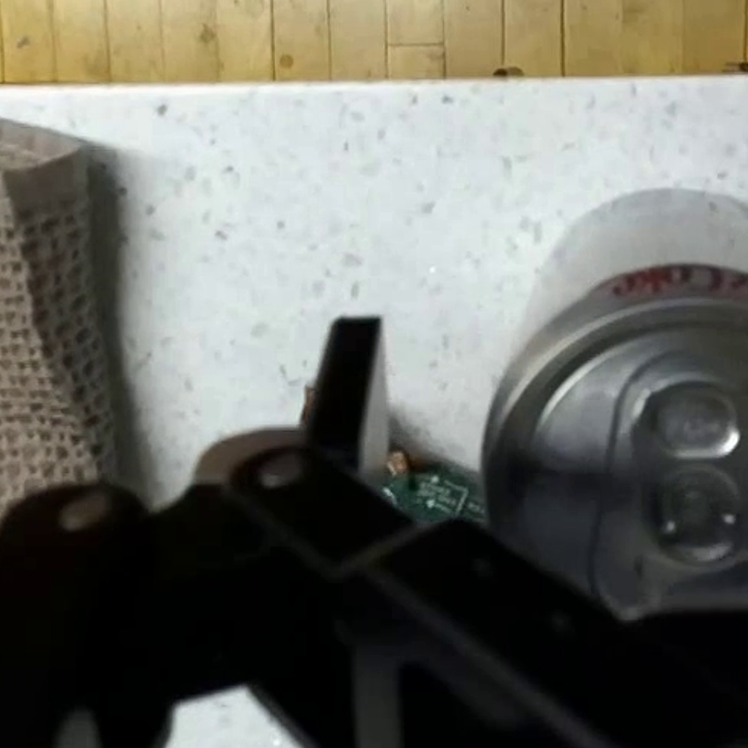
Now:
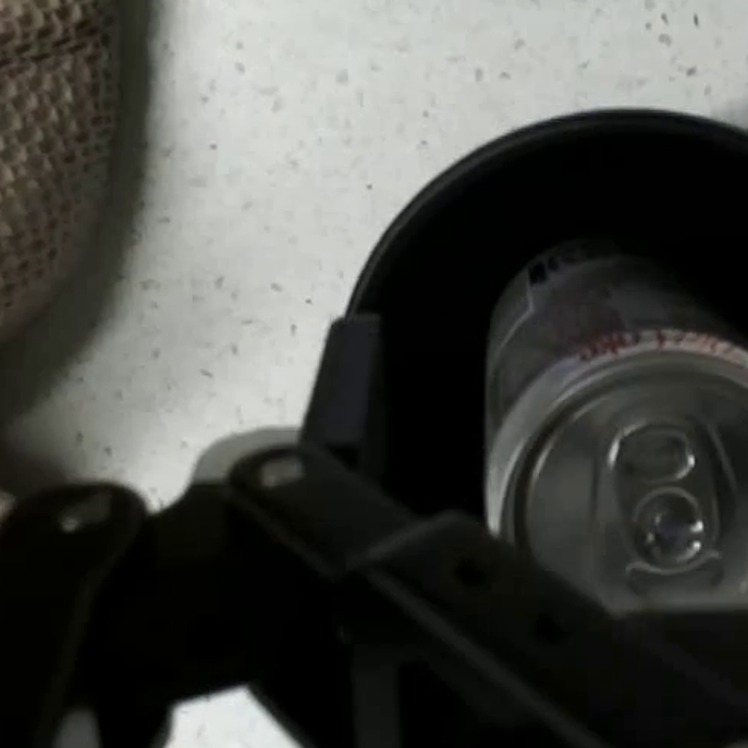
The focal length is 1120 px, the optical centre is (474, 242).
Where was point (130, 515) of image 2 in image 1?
on the gripper
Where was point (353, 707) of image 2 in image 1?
on the gripper
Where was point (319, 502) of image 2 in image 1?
on the gripper
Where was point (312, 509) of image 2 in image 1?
on the gripper
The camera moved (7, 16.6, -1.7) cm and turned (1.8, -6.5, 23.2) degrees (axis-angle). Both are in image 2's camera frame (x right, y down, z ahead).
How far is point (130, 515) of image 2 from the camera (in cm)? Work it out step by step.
Match in image 1: it moves with the camera, so can't triangulate
Depth by eye ≈ 10.9 cm
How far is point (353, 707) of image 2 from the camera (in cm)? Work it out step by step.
Match in image 1: it moves with the camera, so can't triangulate
Depth by eye ≈ 10.1 cm
